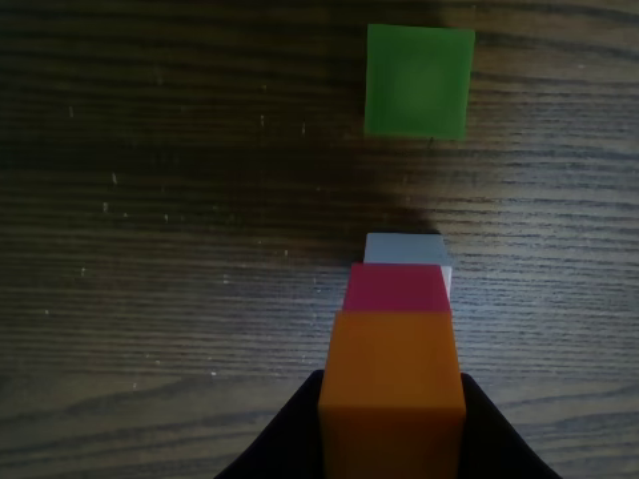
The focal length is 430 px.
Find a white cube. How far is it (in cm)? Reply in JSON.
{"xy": [405, 249], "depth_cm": 14.0}
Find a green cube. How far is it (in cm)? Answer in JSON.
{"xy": [421, 81], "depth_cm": 10.7}
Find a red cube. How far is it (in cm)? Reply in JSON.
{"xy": [397, 288], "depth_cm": 10.8}
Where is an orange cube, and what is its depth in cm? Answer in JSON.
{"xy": [393, 379], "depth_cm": 8.2}
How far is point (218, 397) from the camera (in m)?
0.17
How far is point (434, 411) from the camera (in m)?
0.08
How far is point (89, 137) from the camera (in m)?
0.14
